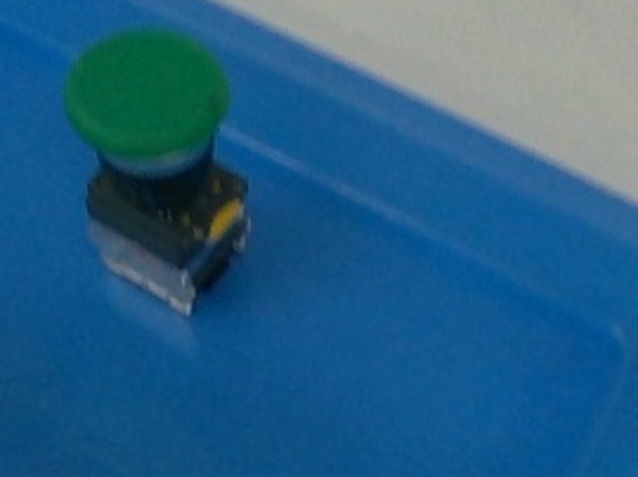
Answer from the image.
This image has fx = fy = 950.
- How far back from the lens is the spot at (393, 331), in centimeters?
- About 28.8 cm
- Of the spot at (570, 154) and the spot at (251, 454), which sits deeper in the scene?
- The spot at (570, 154)
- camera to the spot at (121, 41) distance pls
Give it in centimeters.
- About 24.4 cm
